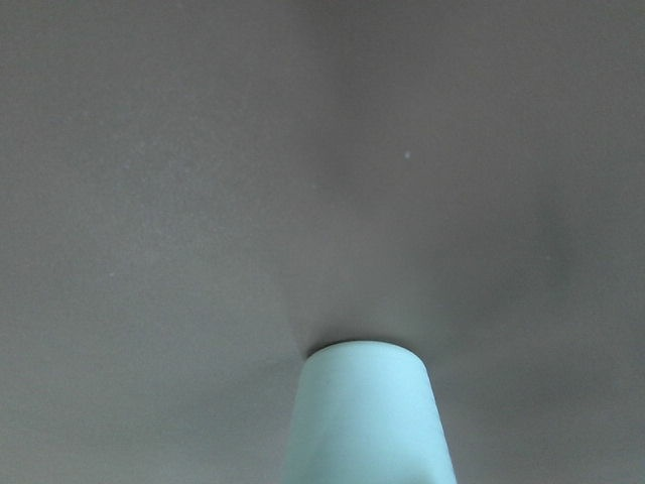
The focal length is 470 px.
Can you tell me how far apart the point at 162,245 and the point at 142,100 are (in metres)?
0.06

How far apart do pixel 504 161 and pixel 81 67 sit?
0.363ft

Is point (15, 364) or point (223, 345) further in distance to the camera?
point (15, 364)

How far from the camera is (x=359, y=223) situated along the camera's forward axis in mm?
149

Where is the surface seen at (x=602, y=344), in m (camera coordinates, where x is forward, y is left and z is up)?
(0.204, -0.122, -0.043)

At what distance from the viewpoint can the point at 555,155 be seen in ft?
0.42

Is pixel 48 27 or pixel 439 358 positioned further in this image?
pixel 439 358

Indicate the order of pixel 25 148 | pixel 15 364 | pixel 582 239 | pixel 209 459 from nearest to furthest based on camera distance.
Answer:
1. pixel 25 148
2. pixel 582 239
3. pixel 15 364
4. pixel 209 459

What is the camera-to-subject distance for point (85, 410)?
0.913ft

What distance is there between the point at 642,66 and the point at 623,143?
2.3 cm

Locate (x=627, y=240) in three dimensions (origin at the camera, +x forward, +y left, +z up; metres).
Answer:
(0.153, -0.099, 0.001)

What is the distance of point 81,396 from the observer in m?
0.26

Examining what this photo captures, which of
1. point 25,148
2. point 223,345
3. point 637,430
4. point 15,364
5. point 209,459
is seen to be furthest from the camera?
point 209,459

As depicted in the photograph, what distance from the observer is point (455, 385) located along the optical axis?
0.783 ft

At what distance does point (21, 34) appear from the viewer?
105mm

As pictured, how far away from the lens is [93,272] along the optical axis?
0.17 m

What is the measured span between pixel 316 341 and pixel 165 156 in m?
0.11

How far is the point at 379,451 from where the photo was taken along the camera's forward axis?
16.7cm

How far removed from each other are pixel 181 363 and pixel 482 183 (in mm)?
165

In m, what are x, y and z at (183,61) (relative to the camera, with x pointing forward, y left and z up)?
(0.109, 0.032, 0.043)

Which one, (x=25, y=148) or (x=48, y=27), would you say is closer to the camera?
(x=48, y=27)

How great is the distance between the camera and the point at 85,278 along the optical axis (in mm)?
176
